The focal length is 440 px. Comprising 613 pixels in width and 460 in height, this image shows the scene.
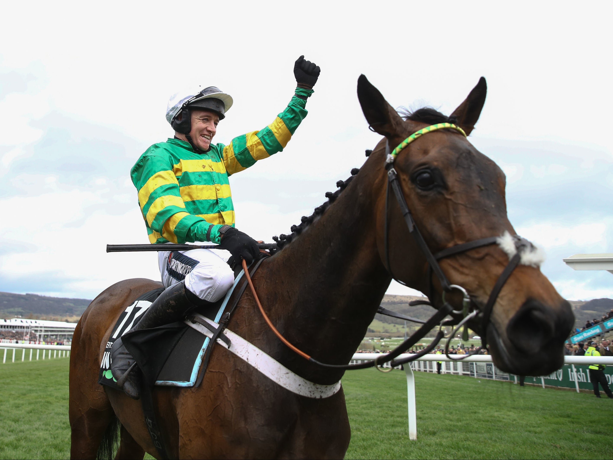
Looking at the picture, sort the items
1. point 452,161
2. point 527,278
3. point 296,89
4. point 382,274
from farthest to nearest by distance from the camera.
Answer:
point 296,89 → point 382,274 → point 452,161 → point 527,278

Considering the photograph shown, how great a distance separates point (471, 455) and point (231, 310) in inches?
190

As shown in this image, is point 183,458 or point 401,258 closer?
point 401,258

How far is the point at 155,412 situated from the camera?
8.13 feet

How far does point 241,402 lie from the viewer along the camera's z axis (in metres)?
2.00

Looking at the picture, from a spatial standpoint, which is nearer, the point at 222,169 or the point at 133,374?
the point at 133,374

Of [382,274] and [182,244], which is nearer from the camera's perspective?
[382,274]

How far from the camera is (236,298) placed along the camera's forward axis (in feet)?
7.83

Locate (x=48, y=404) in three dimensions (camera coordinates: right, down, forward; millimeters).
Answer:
(-5545, 3746, 9375)

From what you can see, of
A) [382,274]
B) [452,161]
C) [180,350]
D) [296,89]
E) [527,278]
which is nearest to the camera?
[527,278]

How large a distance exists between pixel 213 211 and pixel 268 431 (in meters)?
1.51

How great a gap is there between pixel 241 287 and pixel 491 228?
4.58ft

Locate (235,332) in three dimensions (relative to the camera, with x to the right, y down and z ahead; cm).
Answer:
(-37, 53, 224)

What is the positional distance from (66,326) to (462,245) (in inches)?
3397

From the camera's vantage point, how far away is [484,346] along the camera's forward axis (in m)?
1.57

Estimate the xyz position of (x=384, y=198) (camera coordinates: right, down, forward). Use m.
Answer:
(0.33, -0.14, 1.86)

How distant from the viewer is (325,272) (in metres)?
2.08

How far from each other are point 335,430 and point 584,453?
5304 mm

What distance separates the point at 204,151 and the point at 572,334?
247cm

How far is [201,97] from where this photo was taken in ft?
10.1

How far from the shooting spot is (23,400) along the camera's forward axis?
32.1 feet

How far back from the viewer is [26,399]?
387 inches

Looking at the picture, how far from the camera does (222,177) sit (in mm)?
3113
